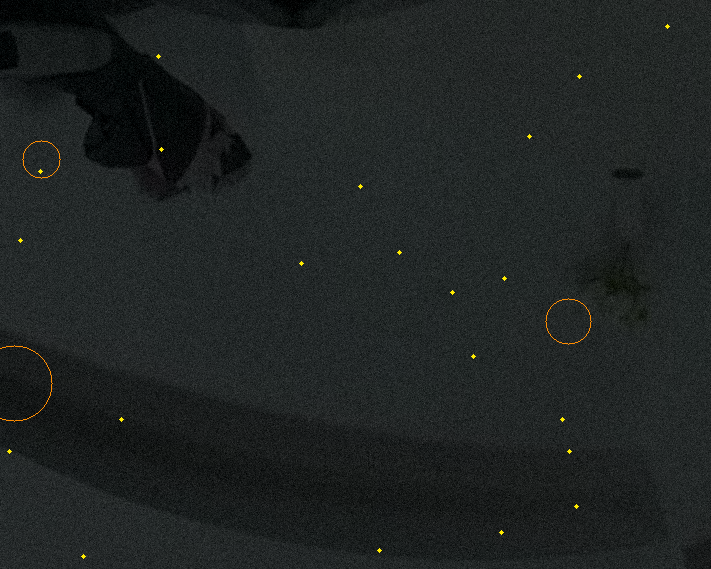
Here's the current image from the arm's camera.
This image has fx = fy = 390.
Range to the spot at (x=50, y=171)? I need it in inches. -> 25.1
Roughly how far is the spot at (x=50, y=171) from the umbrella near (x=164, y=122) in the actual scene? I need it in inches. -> 25.1
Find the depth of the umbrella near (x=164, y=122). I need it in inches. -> 9.7
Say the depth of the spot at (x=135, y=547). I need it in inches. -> 22.0
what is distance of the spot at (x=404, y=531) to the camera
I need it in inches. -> 26.8
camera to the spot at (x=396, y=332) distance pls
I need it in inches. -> 28.9
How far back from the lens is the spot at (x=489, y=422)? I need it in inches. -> 30.3
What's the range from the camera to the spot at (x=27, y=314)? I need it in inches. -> 25.9
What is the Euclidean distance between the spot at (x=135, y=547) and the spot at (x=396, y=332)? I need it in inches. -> 23.7
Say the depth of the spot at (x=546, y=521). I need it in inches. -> 30.1
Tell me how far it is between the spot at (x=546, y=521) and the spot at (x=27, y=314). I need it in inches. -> 46.3
